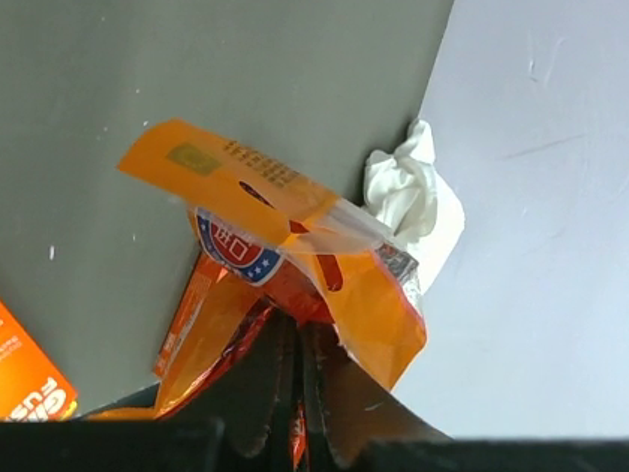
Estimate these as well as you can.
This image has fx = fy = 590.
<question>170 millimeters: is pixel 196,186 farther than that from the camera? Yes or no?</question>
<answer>no</answer>
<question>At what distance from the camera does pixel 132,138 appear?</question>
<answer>33 centimeters</answer>
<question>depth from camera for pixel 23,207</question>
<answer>28 centimeters</answer>
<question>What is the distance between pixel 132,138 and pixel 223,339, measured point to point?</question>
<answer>23 centimeters</answer>
